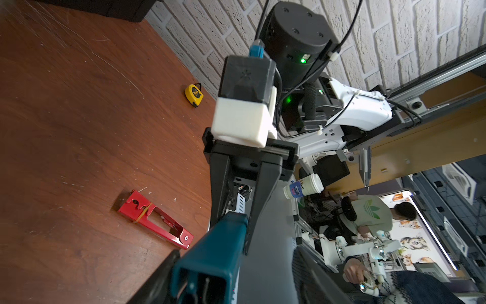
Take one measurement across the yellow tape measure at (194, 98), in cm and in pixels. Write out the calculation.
Physical span: about 6.6 cm
Opposite edges: (192, 84), (196, 106)
Span in pixels = sqrt((196 - 192)^2 + (106 - 84)^2) = 22 px
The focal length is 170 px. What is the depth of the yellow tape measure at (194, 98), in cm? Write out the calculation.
Distance = focal length * physical span / span in pixels = 170 * 6.6 / 22 = 51.0 cm
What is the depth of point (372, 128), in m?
0.377
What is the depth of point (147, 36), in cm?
49.4
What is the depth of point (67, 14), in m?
0.337
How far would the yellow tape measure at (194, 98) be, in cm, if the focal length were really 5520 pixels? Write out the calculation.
Distance = focal length * physical span / span in pixels = 5520 * 6.6 / 22 = 1656.0 cm
